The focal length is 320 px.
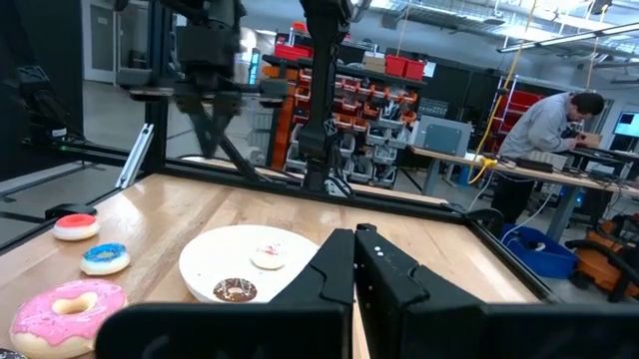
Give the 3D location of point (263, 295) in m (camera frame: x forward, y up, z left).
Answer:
(0.367, -0.130, 0.067)

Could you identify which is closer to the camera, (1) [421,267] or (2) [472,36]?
(1) [421,267]

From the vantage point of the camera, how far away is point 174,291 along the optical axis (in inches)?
14.33

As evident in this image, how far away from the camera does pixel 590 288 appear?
226.6 cm

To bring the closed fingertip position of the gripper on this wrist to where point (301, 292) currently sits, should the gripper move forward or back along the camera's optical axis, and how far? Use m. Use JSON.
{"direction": "back", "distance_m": 0.048}

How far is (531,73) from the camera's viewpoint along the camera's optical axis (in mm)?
4672

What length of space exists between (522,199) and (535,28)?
127.32 inches

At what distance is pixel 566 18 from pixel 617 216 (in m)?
3.157

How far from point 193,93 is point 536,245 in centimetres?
282.8

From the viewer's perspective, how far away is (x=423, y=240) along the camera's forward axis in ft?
2.045

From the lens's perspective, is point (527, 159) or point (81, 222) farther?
point (527, 159)

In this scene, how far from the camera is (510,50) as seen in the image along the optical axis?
176.24 inches

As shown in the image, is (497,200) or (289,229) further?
(497,200)

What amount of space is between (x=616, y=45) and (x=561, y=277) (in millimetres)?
3843

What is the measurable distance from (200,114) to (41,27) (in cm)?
295.8

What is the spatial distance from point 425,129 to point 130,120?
3.242 metres

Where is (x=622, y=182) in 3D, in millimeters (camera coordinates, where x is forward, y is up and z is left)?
(2482, -12, -2321)

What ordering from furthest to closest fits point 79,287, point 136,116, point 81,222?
1. point 136,116
2. point 81,222
3. point 79,287

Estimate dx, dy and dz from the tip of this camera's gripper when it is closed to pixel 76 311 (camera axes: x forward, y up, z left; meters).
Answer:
(0.179, -0.099, 0.231)

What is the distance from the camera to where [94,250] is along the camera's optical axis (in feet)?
1.243

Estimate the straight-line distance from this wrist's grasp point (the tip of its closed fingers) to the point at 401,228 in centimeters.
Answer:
57.4

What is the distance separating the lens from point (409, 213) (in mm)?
737

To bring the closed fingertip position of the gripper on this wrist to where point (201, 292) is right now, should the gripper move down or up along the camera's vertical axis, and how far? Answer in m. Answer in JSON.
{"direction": "down", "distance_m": 0.101}

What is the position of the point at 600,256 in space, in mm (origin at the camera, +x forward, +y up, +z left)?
(2218, -521, -1924)

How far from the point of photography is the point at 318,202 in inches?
28.15

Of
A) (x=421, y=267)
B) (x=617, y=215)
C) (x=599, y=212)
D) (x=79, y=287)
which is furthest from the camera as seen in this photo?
(x=599, y=212)

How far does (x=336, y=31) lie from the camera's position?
0.594 metres
